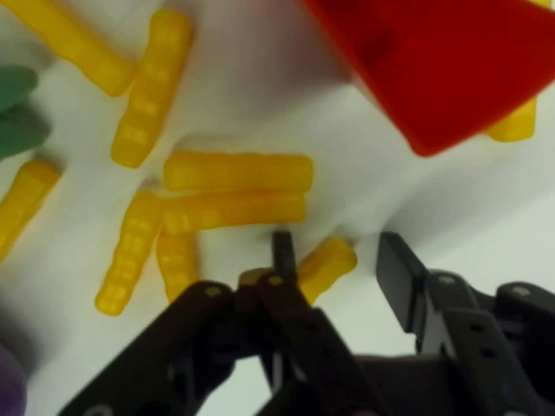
Based on this photo, what's the distance between the short yellow stick at column 326, row 267 and the surface at column 316, row 70?
A) 2.9 inches B) 5.1 inches
A
Judging from the image, how far is the surface at column 363, row 315 from the surface at column 179, row 47?
A) 5.2 inches B) 2.7 inches
A
The surface at column 316, row 70 or the surface at column 89, row 269: which one is farther away from the camera?
A) the surface at column 89, row 269 B) the surface at column 316, row 70
A
Quick one: depth of the surface at column 144, row 158?
A) 1.4 inches B) 5.7 inches C) 2.8 inches
B
Tell me the distance from the camera to the short yellow stick at column 326, row 267.
A) 3.1 inches B) 14.1 inches C) 6.6 inches D) 1.5 inches
C
how far the surface at column 545, row 79 from the surface at column 144, row 158
A) 4.5 inches B) 9.2 inches
A
